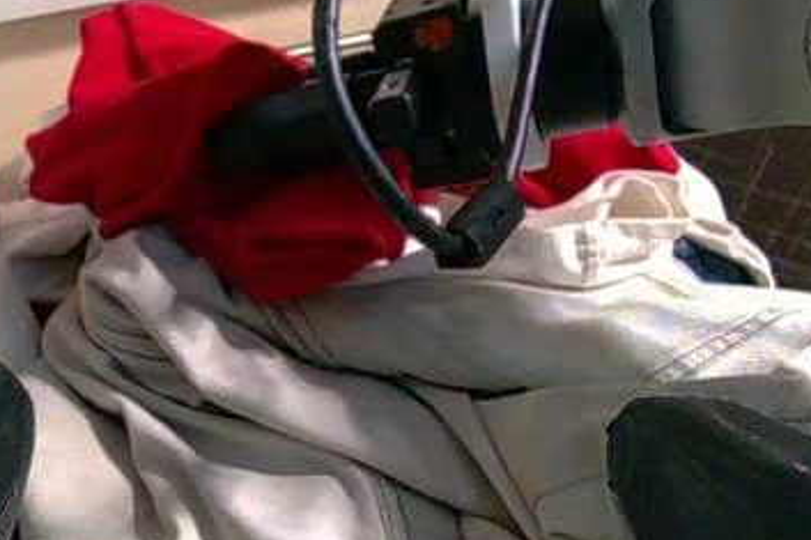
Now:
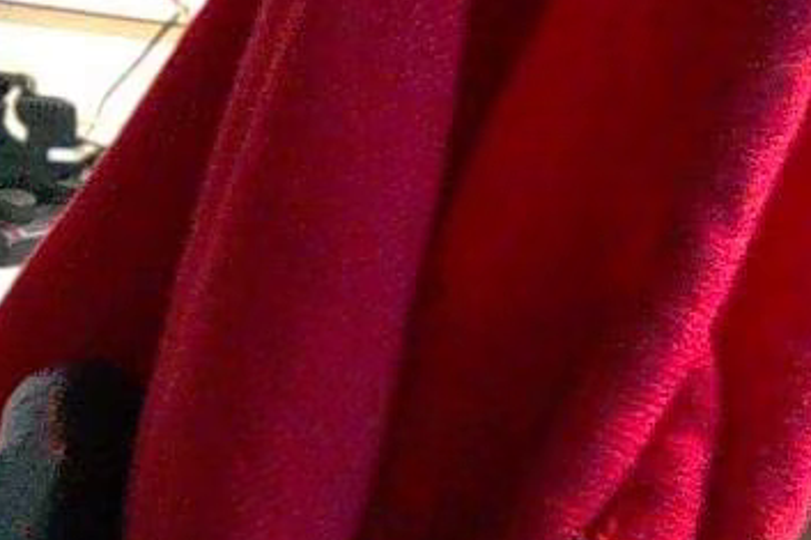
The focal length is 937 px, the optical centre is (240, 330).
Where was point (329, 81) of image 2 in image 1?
out of view
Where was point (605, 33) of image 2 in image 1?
out of view
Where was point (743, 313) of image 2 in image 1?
out of view
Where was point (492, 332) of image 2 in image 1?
out of view
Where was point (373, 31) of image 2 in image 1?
out of view
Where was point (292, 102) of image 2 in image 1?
out of view
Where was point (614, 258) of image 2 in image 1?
out of view
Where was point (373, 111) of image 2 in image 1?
out of view
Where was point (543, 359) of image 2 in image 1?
out of view
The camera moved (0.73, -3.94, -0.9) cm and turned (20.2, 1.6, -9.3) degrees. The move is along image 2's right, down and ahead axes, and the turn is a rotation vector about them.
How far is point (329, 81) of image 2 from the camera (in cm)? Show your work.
Same point in image 1: out of view, so can't triangulate
Depth ≈ 6.5 cm
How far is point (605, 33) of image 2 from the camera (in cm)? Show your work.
Same point in image 1: out of view, so can't triangulate
Depth ≈ 6.7 cm
